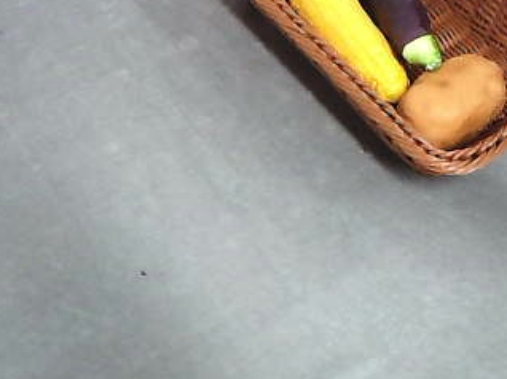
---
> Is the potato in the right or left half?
Right
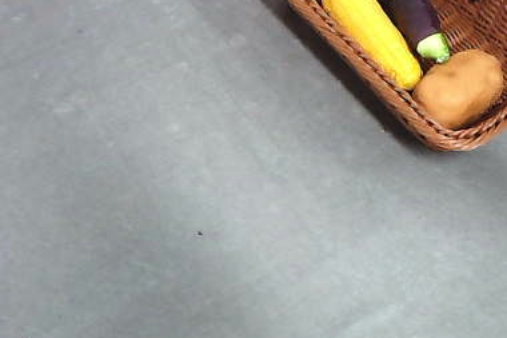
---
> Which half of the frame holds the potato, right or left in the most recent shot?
Right
